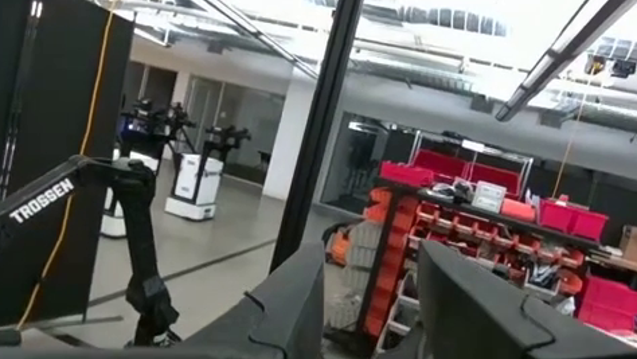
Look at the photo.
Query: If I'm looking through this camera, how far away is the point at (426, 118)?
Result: 502cm
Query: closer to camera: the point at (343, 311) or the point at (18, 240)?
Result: the point at (18, 240)
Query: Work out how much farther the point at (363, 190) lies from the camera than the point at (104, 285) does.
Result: 205cm
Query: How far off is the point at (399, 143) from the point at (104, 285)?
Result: 301cm
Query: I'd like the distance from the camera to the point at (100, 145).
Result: 221cm
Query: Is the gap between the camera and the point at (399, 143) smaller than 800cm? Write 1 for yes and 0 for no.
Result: 1
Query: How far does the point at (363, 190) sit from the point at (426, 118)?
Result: 110cm
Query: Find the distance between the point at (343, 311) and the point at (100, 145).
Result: 179cm
